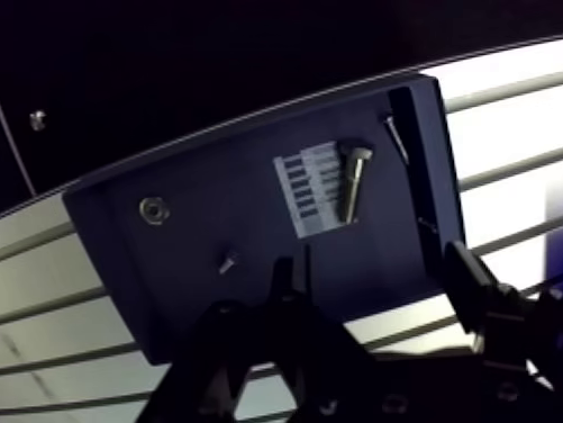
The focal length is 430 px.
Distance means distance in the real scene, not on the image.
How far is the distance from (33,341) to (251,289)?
194 millimetres

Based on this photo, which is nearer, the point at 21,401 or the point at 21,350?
the point at 21,350

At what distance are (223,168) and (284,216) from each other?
0.04 metres

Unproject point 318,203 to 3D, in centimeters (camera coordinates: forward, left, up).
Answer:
(24.5, -2.1, 0.5)

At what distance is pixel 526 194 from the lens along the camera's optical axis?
248mm

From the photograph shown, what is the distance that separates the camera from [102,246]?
0.784ft

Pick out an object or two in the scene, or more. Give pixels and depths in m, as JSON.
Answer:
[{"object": "dark rectangular tray", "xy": [189, 242], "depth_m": 0.255}, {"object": "white label", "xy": [307, 194], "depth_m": 0.243}]

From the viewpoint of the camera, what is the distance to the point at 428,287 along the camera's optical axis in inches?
9.76

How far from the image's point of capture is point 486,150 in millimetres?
237

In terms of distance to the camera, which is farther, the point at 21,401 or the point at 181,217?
the point at 21,401

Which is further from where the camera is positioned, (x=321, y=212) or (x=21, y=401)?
(x=21, y=401)

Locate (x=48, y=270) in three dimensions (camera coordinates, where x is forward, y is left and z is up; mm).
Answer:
(272, 165, -41)

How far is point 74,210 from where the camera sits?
0.728 ft

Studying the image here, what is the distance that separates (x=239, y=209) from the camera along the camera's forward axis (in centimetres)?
24.7

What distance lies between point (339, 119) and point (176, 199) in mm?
102

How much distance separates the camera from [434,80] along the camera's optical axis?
0.20 m

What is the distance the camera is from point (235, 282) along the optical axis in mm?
265

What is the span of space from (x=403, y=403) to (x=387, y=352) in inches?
9.16
